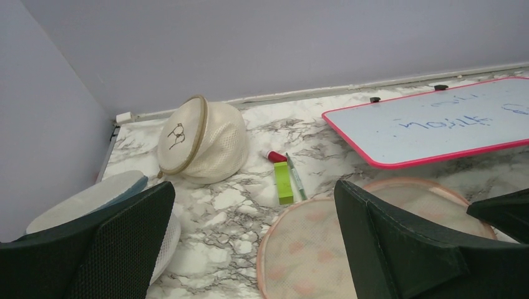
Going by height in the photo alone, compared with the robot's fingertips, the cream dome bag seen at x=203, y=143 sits higher.
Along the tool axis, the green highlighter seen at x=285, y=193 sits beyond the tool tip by 167mm.
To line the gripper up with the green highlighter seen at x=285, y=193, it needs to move 41mm right.
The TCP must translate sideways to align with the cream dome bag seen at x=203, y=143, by 98mm left.
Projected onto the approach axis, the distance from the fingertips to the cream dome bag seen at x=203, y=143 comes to 223mm.
